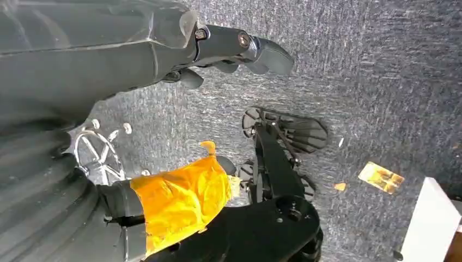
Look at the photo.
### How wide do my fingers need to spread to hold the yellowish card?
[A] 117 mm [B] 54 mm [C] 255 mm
[B] 54 mm

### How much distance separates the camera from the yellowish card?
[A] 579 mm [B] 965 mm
[A] 579 mm

